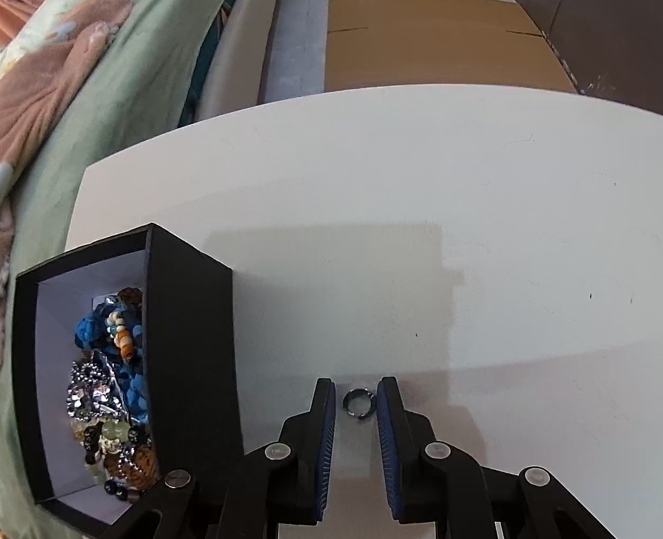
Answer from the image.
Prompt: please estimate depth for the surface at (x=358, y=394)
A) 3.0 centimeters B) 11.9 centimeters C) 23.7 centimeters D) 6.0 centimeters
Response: B)

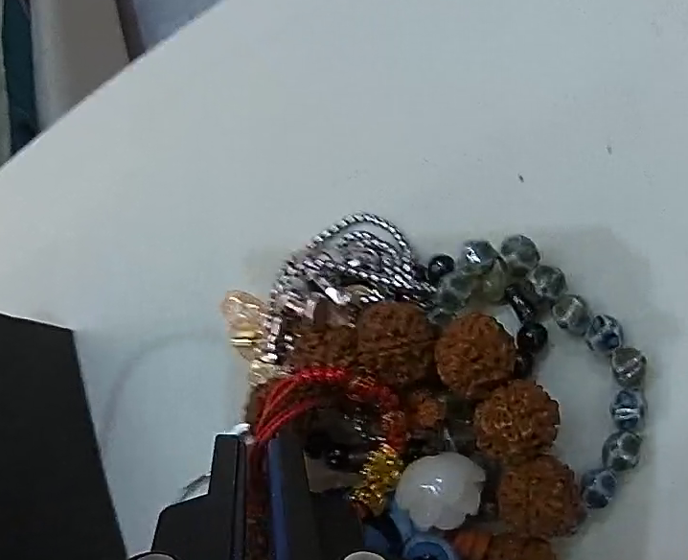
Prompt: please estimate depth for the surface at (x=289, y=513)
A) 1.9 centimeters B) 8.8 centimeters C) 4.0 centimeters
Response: B)

